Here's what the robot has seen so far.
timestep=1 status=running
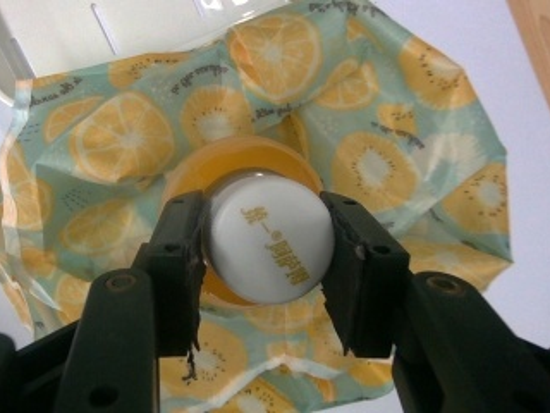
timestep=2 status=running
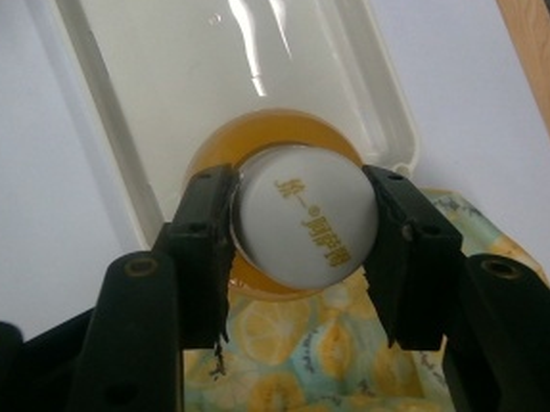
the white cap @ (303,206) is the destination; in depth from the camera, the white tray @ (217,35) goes closer
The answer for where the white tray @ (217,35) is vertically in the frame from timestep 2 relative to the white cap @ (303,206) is up.
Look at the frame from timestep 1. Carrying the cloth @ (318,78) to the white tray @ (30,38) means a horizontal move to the left in the frame.
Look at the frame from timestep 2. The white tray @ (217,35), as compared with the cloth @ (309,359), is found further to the left in the image.
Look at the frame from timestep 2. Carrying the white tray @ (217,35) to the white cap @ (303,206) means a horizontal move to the right in the frame.
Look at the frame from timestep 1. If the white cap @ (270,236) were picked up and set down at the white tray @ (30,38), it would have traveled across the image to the left.
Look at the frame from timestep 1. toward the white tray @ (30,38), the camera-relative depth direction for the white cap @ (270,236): farther
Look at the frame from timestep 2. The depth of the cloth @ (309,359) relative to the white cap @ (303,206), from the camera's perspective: farther.
